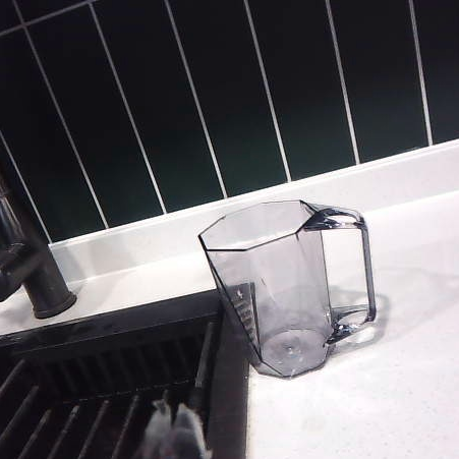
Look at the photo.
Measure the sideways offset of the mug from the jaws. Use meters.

right by 0.045

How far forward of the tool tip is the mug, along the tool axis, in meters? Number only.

0.163

